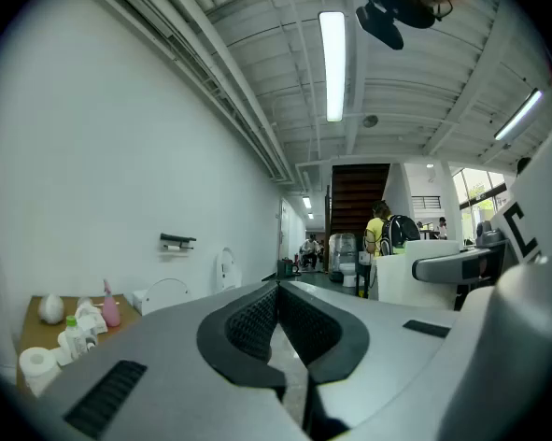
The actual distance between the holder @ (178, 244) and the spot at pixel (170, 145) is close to 2.8ft.
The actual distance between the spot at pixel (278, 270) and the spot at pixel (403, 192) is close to 11.0ft.
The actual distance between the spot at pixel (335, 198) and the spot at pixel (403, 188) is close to 5.1ft.
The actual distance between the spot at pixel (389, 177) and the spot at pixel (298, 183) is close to 7.7ft.
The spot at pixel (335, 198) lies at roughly 11.0ft from the camera.
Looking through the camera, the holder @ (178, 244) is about 3.6ft away.
